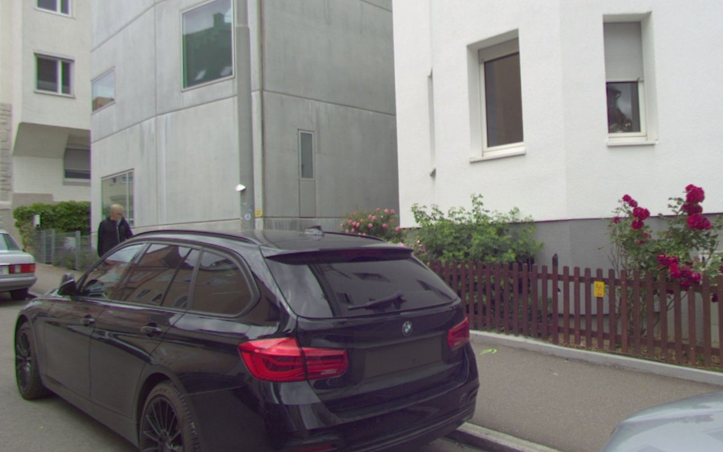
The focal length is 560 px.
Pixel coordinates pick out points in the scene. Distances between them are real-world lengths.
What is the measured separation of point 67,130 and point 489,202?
22135 millimetres

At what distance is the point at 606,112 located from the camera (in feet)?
21.0

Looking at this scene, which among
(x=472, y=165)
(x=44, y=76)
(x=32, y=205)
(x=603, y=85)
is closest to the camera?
(x=603, y=85)

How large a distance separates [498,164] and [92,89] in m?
17.0

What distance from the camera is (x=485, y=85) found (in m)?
7.77

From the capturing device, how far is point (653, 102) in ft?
21.4

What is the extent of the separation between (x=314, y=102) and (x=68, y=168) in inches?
628

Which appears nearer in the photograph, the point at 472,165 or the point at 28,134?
the point at 472,165

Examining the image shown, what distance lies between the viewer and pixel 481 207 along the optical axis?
24.5 ft

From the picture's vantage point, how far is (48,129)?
24.0 m

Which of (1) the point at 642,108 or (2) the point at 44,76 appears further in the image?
(2) the point at 44,76

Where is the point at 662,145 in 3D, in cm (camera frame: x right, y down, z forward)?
(360, -93, 631)

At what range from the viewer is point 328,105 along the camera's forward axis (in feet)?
47.9

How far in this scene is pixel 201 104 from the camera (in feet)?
48.0

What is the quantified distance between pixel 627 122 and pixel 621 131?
25 centimetres

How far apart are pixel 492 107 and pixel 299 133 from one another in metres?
7.11

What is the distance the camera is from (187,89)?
15.1m

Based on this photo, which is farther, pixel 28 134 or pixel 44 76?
pixel 44 76

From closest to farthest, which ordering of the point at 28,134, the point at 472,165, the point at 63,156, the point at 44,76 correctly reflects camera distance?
the point at 472,165 → the point at 28,134 → the point at 63,156 → the point at 44,76

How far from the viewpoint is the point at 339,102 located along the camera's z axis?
14845 millimetres

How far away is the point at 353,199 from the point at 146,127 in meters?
6.19

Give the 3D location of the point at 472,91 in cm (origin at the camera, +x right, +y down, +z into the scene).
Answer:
(156, -181, 763)

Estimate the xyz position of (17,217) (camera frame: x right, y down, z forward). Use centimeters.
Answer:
(-1168, -30, 2068)
